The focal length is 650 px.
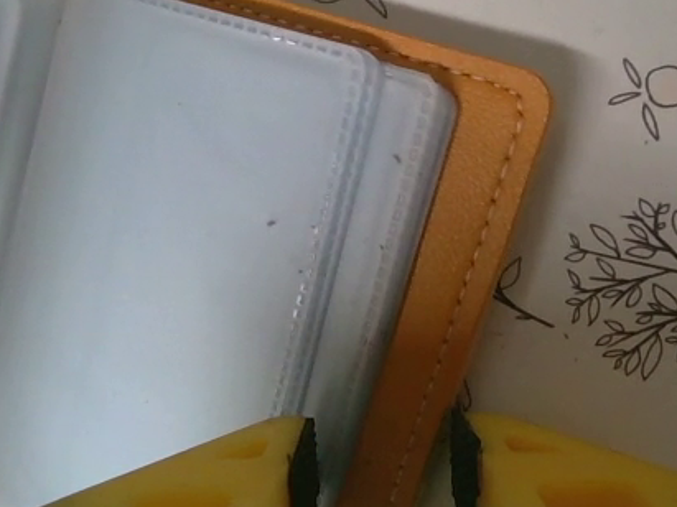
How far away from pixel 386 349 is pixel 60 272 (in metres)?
0.06

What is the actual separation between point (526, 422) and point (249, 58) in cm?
6.4

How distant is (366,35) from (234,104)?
22mm

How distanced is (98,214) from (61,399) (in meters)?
0.03

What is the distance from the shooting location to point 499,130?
8.1cm

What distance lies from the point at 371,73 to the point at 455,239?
0.02 meters

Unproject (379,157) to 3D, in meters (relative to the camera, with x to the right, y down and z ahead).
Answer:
(0.005, -0.013, 0.083)

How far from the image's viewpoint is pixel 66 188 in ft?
0.34

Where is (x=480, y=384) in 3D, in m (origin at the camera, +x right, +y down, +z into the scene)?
(0.021, 0.019, 0.095)

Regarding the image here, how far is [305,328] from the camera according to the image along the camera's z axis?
0.09 m

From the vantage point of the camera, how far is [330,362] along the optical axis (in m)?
0.09

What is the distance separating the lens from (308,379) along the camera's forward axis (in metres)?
0.09

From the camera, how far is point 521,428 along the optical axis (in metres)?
0.08

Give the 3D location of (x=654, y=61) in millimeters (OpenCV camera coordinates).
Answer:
(42, -25, 81)

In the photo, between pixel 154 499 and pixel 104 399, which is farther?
pixel 104 399

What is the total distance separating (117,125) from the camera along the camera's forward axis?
99mm

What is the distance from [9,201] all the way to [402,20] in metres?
0.07

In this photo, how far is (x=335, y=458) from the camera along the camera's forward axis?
95 mm

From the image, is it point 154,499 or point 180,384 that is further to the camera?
point 180,384

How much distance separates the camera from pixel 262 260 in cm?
9.2
